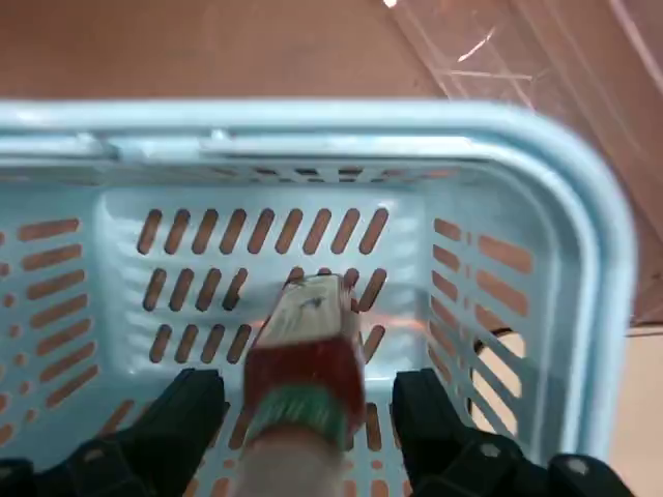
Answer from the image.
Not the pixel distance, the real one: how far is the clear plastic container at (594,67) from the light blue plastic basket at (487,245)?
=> 0.186 m
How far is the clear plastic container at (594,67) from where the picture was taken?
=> 0.285 m
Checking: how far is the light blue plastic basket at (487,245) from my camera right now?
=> 0.206 m
